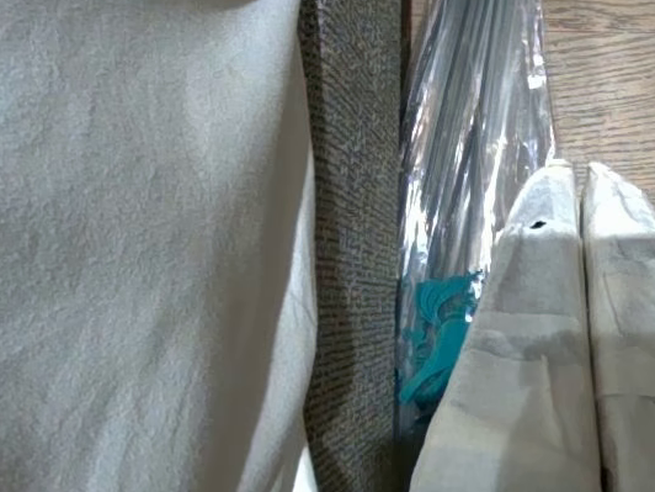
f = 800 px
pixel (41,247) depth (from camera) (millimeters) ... 159
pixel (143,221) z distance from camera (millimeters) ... 182
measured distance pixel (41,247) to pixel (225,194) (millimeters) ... 55
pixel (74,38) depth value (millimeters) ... 167
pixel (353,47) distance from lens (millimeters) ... 357
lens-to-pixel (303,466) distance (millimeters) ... 275
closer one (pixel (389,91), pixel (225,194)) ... pixel (225,194)
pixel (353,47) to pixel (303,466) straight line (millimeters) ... 182
